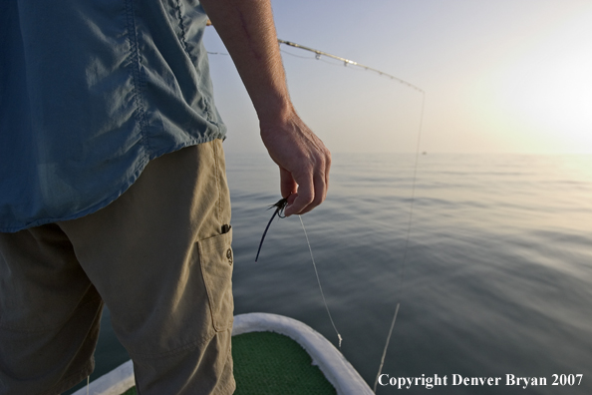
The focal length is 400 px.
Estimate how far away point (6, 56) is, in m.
0.561
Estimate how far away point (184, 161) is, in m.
0.602
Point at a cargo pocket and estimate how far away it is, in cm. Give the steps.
Position in the image: (218, 277)
Edges: (215, 236), (222, 330)
Span in pixels = sqrt((222 - 215)^2 + (330 - 236)^2) = 94 px
True span ≈ 15.5 cm
Distance from the camera = focal length * true span / span in pixels = 400 * 15.5 / 94 = 66.0 cm
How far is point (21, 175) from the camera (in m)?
0.550
